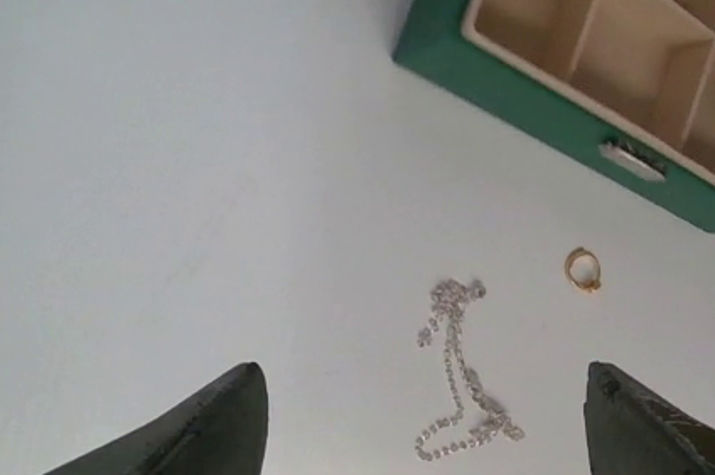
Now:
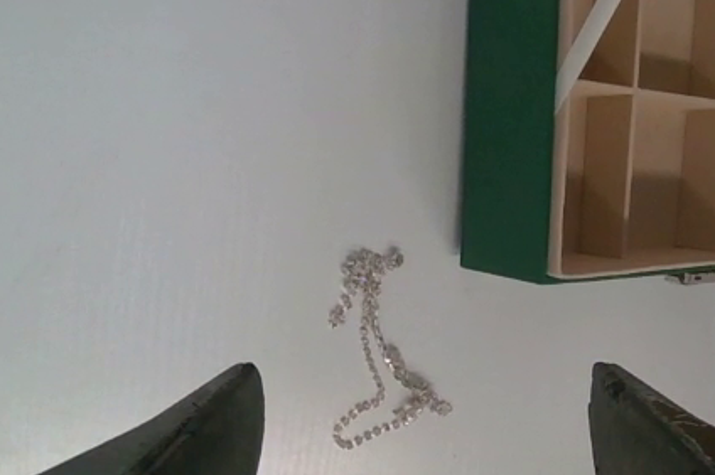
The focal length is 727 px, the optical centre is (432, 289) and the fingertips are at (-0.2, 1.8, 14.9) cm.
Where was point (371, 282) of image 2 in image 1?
[456, 310]
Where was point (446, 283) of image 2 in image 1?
[524, 318]
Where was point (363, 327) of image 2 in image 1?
[447, 350]
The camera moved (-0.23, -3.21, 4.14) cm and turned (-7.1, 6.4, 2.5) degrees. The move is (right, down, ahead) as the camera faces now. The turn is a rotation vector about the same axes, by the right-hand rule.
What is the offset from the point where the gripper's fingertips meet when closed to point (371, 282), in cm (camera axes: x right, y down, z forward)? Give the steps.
Match in image 1: (456, 310)
Lens distortion: small
Without the rotation = (456, 310) rotated by (7.1, -6.4, -2.5) degrees = (373, 220)
Shift in y = 220 − 282 = -62 px
Pixels from centre = 220 − 289 = -69 px
Depth = (focal length × move down − pixels from centre × move ahead) ÷ shift = (727 × (-3.21) − (-69) × 4.14) ÷ (-62) = (-2333.67 − (-285.66)) ÷ (-62) = -2048.01 ÷ (-62) = 33.0 cm
Right of the camera = (x − centre x) × depth ÷ focal length = (371 − 432) × 33.0 ÷ 727 = -2.8 cm
Down from the camera = (y − centre y) × depth ÷ focal length = (282 − 289) × 33.0 ÷ 727 = -0.3 cm
From the fingertips = (right, down, depth) − fingertips = (-2.8, -0.3, 33.0) − (-0.2, 1.8, 14.9) = (-2.6, -2.1, 18.1) cm
Would closing now pinch that exact spot? no
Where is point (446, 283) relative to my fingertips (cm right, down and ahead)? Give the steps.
Match in image 1: (524, 318)
Lens distortion: small
Without the rotation = (524, 318) rotated by (7.1, -6.4, -2.5) degrees = (442, 226)
Shift in y = 226 − 283 = -57 px
Pixels from centre = 226 − 289 = -63 px
Depth = (focal length × move down − pixels from centre × move ahead) ÷ shift = (727 × (-3.21) − (-63) × 4.14) ÷ (-57) = (-2333.67 − (-260.82)) ÷ (-57) = -2072.85 ÷ (-57) = 36.4 cm
Right of the camera = (x − centre x) × depth ÷ focal length = (446 − 432) × 36.4 ÷ 727 = 0.7 cm
Down from the camera = (y − centre y) × depth ÷ focal length = (283 − 289) × 36.4 ÷ 727 = -0.3 cm
From the fingertips = (right, down, depth) − fingertips = (0.7, -0.3, 36.4) − (-0.2, 1.8, 14.9) = (0.9, -2.1, 21.5) cm
Would closing now pinch that exact spot? no
